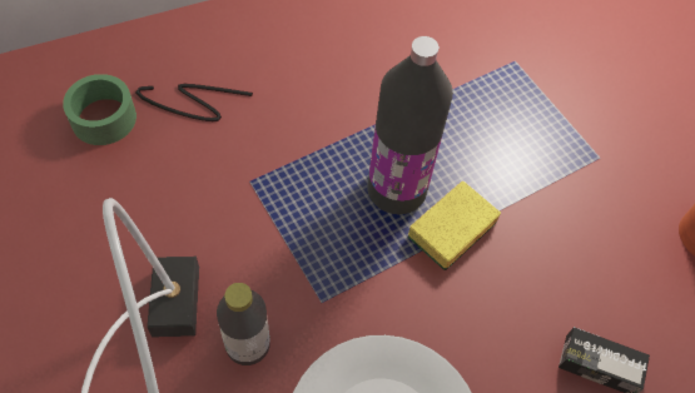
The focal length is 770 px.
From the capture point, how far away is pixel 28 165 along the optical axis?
1.117 metres

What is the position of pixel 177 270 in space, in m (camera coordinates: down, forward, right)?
(0.097, 1.003, -0.223)

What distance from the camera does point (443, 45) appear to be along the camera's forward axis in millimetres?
1269

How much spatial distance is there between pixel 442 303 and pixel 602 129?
400mm

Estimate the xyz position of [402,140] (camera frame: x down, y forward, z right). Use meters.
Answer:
(-0.069, 0.944, 0.068)

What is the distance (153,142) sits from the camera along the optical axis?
1148mm

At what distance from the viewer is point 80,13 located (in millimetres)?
1397

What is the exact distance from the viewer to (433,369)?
3.200 ft

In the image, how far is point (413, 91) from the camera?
2.902 feet

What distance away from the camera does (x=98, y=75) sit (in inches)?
45.10

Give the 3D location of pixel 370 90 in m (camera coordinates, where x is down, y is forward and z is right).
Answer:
(-0.168, 1.215, 0.036)

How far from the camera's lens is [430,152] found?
977 mm

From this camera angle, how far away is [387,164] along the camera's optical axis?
100.3cm

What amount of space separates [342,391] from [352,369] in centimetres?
2.9
